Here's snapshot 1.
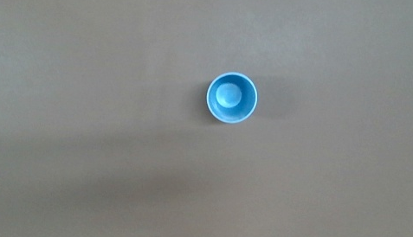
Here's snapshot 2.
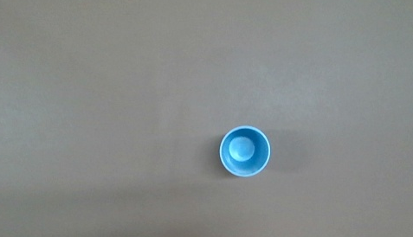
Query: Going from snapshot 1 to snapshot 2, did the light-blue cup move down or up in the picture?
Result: down
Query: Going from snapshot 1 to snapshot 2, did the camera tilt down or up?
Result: up
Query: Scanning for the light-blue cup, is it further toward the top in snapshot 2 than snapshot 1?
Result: no
